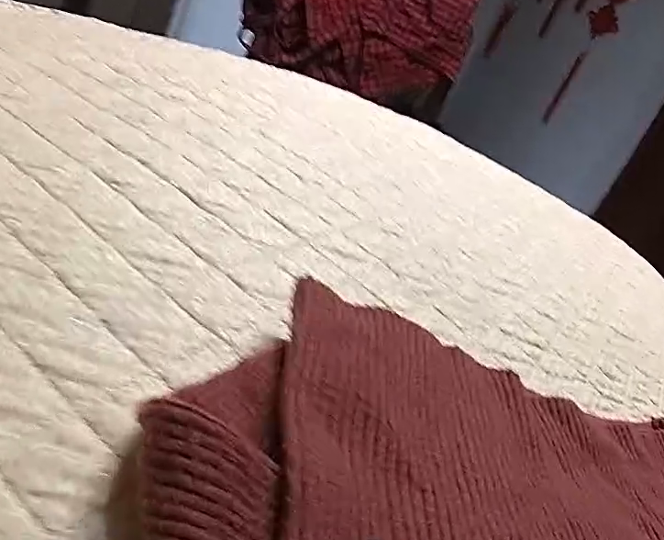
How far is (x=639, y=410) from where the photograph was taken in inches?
12.19

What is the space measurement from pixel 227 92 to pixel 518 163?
2.423 meters

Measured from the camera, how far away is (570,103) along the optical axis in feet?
7.692

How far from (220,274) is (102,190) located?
0.071 m

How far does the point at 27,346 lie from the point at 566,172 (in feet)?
8.281

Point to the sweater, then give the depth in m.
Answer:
[472,536], 0.145 m

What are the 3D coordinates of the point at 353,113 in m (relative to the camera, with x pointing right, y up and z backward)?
(0.024, 0.148, -0.521)

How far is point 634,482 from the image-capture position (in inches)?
8.67

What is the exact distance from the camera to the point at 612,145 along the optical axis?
2164mm

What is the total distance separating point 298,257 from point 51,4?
594 mm

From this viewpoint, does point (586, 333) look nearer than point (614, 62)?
Yes

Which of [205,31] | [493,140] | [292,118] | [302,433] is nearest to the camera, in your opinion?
[302,433]

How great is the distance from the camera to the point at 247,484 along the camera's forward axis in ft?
0.406

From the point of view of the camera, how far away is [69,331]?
16.1 centimetres

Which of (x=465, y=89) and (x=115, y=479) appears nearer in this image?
(x=115, y=479)

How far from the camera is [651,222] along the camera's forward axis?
93.30 inches

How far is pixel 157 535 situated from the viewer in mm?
107

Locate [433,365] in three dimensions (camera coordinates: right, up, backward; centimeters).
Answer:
(3.9, -3.5, -21.1)

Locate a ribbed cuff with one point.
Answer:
[206,518]
